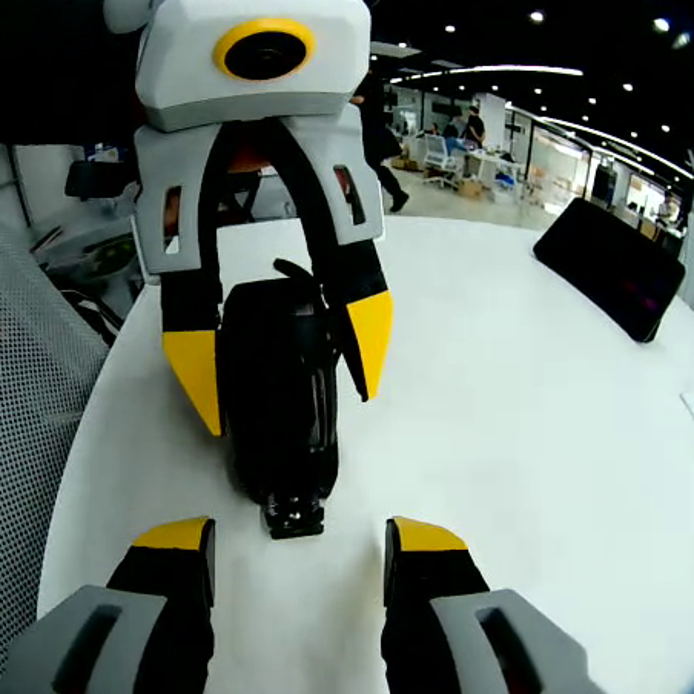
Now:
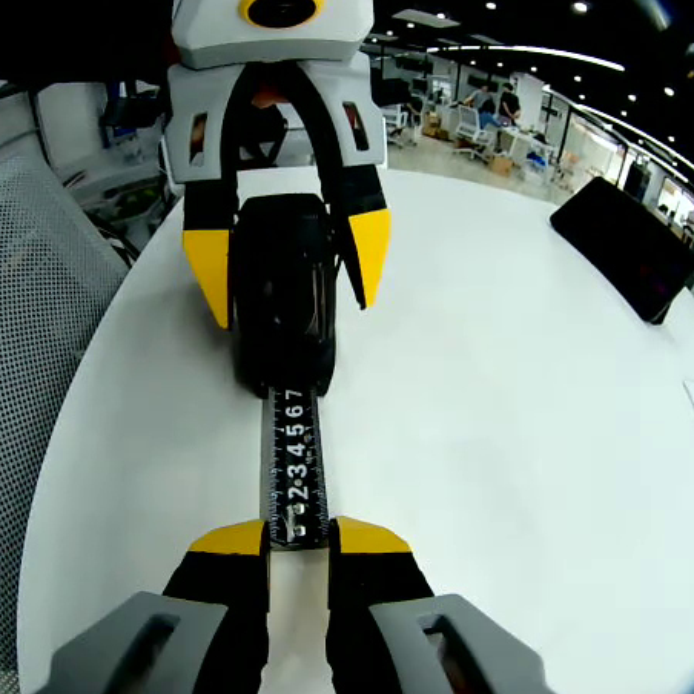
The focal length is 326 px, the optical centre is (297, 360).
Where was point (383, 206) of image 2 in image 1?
[383, 288]
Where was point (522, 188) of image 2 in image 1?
[494, 209]
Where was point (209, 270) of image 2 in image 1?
[195, 377]
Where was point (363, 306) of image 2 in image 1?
[365, 398]
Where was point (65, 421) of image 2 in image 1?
[59, 522]
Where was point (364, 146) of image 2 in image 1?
[360, 218]
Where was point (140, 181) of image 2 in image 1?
[118, 237]
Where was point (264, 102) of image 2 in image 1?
[245, 168]
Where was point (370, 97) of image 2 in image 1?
[363, 158]
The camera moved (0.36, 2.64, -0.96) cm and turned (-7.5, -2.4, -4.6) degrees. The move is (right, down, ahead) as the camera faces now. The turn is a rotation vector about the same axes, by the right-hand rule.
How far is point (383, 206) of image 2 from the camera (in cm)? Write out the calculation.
Same point in image 1: (383, 288)
Lens distortion: too large to triangulate
Estimated depth ~ 13.7 cm
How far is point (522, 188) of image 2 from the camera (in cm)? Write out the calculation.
Same point in image 1: (494, 209)
Lens distortion: too large to triangulate
Estimated depth ~ 258.8 cm
